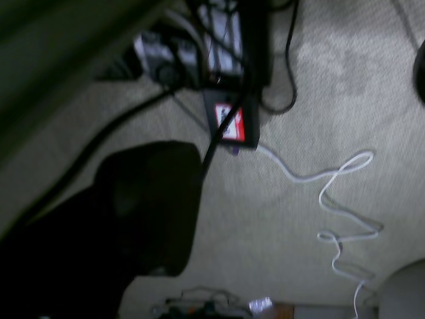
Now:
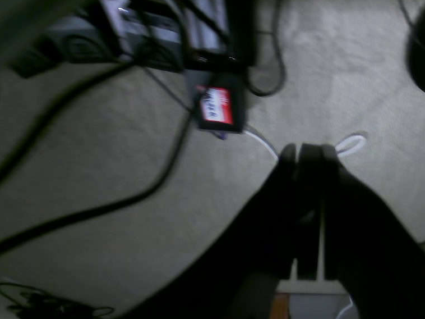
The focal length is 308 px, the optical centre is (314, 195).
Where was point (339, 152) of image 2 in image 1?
[348, 168]
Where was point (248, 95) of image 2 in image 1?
[261, 112]
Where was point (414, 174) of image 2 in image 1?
[420, 191]
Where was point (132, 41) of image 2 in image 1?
[151, 62]
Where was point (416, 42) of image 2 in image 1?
[422, 66]
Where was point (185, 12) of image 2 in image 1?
[204, 36]
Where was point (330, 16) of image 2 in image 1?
[340, 40]
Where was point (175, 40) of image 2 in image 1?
[193, 61]
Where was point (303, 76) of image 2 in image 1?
[314, 96]
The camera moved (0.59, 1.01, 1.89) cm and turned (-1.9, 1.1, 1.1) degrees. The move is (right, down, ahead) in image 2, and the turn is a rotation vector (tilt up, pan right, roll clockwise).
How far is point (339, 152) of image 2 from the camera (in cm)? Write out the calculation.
In image 1: (348, 168)
Lens distortion: small
Without the rotation = (348, 168) rotated by (1.9, -1.1, -1.1) degrees = (342, 157)
Parallax in y = 157 - 152 = 5 px, too small to triangulate
Depth by eye ≈ 75.7 cm
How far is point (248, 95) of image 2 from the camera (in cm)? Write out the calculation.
In image 1: (261, 112)
Lens distortion: small
Without the rotation = (261, 112) rotated by (1.9, -1.1, -1.1) degrees = (253, 102)
Parallax in y = 102 - 95 = 7 px, too small to triangulate
Depth by eye ≈ 62.8 cm
